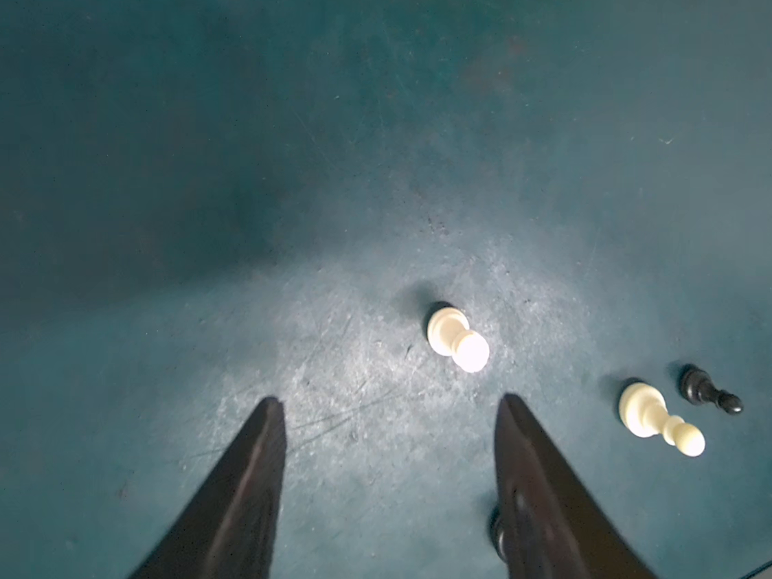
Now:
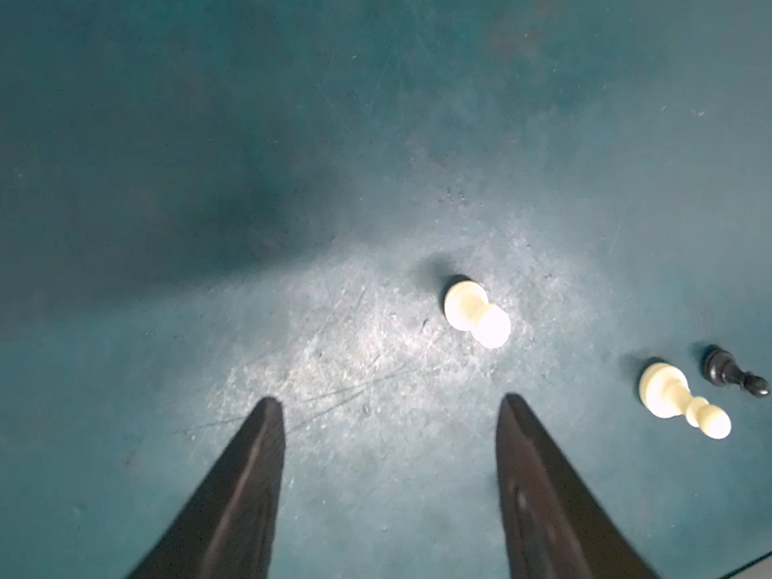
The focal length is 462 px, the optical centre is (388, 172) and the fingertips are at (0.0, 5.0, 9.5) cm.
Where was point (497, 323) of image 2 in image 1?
[474, 350]
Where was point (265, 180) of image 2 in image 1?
[254, 214]
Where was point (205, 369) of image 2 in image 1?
[196, 399]
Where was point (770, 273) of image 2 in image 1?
[741, 292]
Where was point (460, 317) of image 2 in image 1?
[441, 344]
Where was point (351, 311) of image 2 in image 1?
[337, 339]
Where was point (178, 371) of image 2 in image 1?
[170, 401]
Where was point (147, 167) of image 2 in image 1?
[141, 204]
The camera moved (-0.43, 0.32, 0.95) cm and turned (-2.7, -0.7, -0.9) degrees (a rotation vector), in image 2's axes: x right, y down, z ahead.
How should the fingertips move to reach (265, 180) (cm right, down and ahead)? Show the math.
Match in image 1: (254, 214)
Lens distortion: small, but non-square pixels can throw off triangulation
Depth: about 15.9 cm
Right of the camera = (x - centre x) * depth / focal length = (265 - 388) * 15.9 / 462 = -4.2 cm
Down from the camera = (y - centre y) * depth / focal length = (180 - 172) * 15.9 / 462 = 0.3 cm
Offset = (right, down, depth) - fingertips = (-4.2, 0.3, 15.9) - (0.0, 5.0, 9.5) = (-4.2, -4.7, 6.4) cm
Is that point where the fingertips would close? no
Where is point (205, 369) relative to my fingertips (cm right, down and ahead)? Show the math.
Match in image 1: (196, 399)
Lens distortion: small
With the camera's turn undone = (196, 399) rotated by (2.7, 0.7, 0.9) degrees = (203, 369)
Parallax in x = 203 - 205 = -2 px, too small to triangulate
Depth: about 15.7 cm
Right of the camera: about -6.2 cm
Down from the camera: about 6.3 cm
Offset = (right, down, depth) - fingertips = (-6.2, 6.3, 15.7) - (0.0, 5.0, 9.5) = (-6.2, 1.3, 6.2) cm
Is that point where the fingertips would close? no
